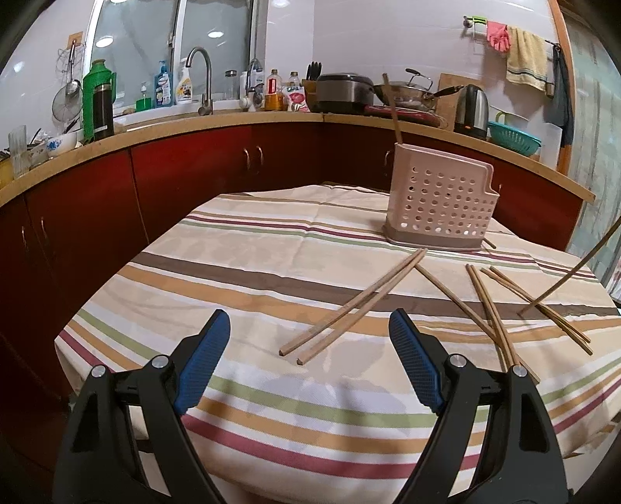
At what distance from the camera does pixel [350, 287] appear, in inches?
Its depth is about 10.4 in.
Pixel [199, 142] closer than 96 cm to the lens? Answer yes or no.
Yes
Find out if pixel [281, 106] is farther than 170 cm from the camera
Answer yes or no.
No
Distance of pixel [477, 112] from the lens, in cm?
62.1 cm, roughly.
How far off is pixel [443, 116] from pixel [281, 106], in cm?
That's roughly 86.9 cm.
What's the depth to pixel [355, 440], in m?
It's roughly 0.124 m from the lens.
